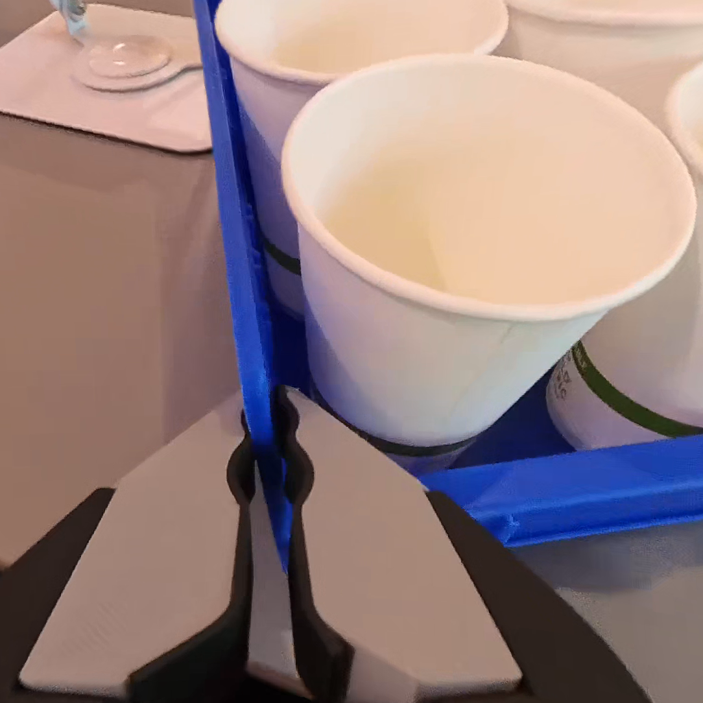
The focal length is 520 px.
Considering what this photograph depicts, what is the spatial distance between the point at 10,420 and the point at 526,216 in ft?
0.681

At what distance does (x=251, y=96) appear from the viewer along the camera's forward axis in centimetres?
17.4

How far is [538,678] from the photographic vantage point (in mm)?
63

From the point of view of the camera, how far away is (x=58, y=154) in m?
0.334

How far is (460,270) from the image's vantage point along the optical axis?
167 mm

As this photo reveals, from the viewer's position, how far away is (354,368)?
0.135m

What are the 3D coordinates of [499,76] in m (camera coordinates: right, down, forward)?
(0.035, -0.066, 0.153)

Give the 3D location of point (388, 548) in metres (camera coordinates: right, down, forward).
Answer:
(0.006, 0.032, 0.081)

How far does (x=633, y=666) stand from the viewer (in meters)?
0.166

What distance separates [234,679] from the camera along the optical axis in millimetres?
69

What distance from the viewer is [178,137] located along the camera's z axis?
13.62 inches

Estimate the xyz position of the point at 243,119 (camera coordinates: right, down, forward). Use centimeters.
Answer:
(-3.9, -7.5, 18.9)

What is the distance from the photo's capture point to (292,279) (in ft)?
0.709
